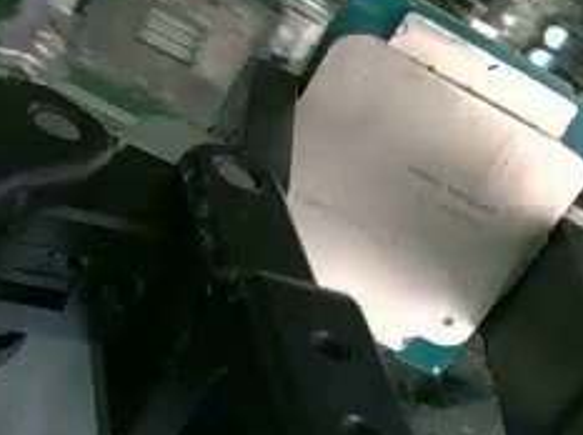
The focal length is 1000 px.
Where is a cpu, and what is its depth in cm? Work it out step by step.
Position in the image: (436, 183)
Edges: (295, 105), (534, 256)
Apparent size = √((534 − 295)² + (256 − 105)²) = 283 px
Real size ≈ 4.4 cm
Depth = focal length × real size / apparent size = 1000 × 4.4 / 283 = 15.5 cm
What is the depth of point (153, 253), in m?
0.109
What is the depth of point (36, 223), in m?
0.102
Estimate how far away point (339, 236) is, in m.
0.152
